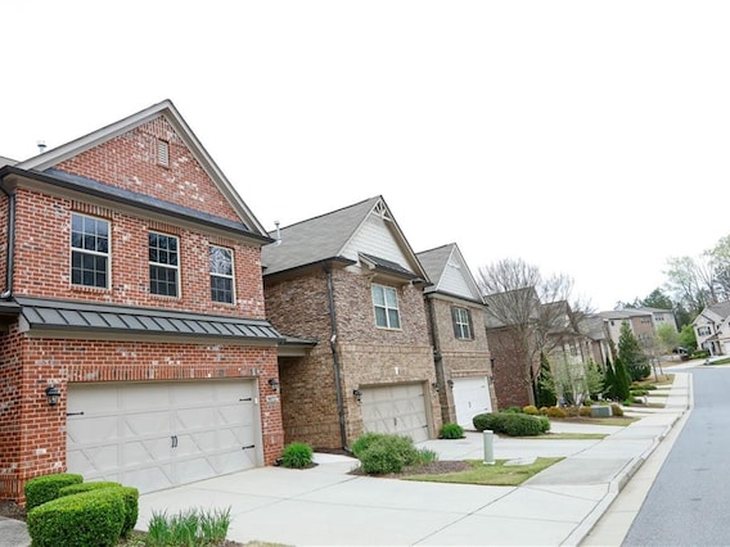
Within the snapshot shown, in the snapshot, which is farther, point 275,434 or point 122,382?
point 275,434

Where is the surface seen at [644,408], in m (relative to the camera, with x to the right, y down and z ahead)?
(16.67, 8.10, 32.31)

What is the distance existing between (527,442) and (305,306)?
29.5 ft

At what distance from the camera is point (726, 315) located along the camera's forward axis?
78097 mm

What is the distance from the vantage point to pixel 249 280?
15112 mm

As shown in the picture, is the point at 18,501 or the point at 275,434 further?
the point at 275,434

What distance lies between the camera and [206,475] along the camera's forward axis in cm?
1216

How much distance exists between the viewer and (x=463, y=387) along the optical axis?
24714mm

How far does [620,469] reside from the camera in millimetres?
11867

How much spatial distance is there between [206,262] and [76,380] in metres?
4.77

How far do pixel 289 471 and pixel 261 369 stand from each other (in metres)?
2.77

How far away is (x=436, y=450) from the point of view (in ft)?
57.0

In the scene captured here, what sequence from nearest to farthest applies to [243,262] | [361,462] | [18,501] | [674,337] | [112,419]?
[18,501] < [112,419] < [361,462] < [243,262] < [674,337]

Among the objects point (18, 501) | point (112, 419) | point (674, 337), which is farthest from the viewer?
point (674, 337)

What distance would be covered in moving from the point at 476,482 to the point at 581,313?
93.7 ft

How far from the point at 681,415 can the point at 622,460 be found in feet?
54.8

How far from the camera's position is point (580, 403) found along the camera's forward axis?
2969cm

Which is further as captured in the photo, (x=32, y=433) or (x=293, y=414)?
(x=293, y=414)

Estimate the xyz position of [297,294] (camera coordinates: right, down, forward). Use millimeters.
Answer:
(-2254, 709, 17783)

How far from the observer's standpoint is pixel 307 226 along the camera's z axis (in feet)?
70.0

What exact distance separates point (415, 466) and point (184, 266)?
297 inches

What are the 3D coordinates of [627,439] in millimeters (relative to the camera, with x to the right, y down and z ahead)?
(8819, 5592, 18166)

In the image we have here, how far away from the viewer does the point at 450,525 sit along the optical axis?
305 inches
